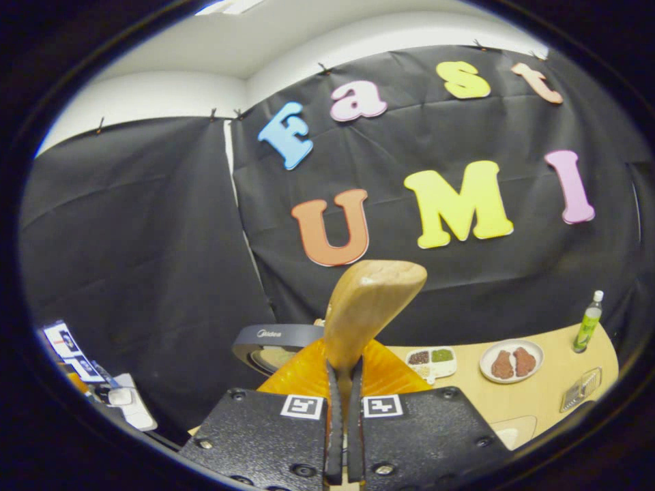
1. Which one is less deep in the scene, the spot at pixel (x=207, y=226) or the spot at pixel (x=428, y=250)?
The spot at pixel (x=428, y=250).
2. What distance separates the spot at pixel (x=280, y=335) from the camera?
26.7 centimeters.
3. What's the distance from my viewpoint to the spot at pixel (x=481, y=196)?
61.4 centimeters.
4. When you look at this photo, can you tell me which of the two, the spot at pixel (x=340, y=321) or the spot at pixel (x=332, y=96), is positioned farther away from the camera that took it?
The spot at pixel (x=332, y=96).
